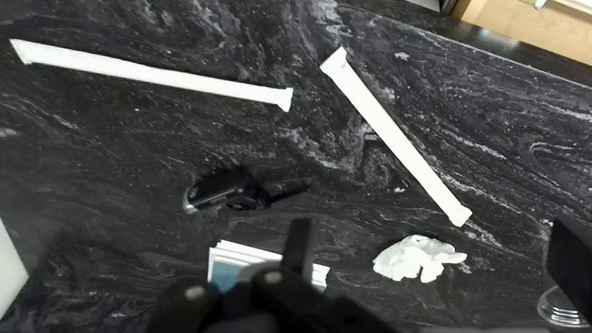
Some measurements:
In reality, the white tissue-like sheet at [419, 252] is 4.5 cm wide.
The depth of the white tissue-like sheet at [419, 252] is 51.2 cm.
